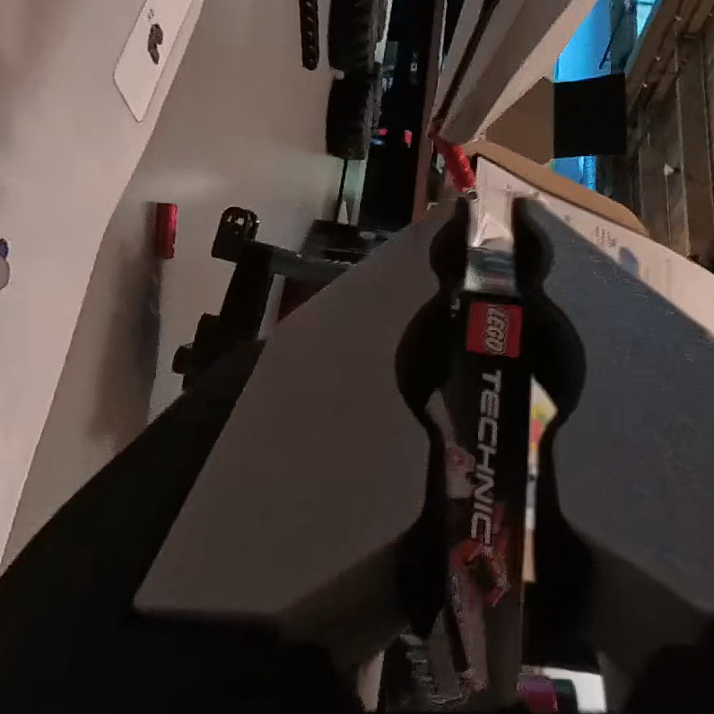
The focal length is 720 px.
Guess how far point (519,472) is from the lens. Report lengths in millimetres. Format: JSON Answer: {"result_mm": 379}
distance from camera to point (426,564)? Report lengths in millimetres. Format: JSON Answer: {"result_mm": 75}
camera to point (683,546) distance pls
Report lengths in millimetres. Format: JSON Answer: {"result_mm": 67}
what is distance of point (128,484) to the camera
Report lengths in millimetres. Format: JSON Answer: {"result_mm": 83}
Do you think point (98,65) or point (287,606) is closer to the camera? Format: JSON Answer: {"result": "point (287,606)"}
What is the direct line distance between point (683,546) and point (128,484)? Report lengths in millimetres. Format: JSON Answer: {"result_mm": 56}
From the camera, how far is point (492,577)? Report lengths in millimetres. Format: JSON Answer: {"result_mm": 369}
